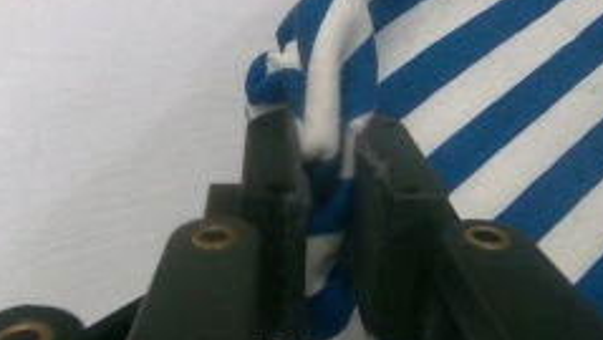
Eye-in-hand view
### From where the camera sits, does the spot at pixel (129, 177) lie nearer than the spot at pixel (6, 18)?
yes

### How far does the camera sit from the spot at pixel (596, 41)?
~150 mm

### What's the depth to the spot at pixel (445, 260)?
~73 mm

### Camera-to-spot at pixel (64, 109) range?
~232 mm

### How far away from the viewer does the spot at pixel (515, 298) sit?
~63 mm

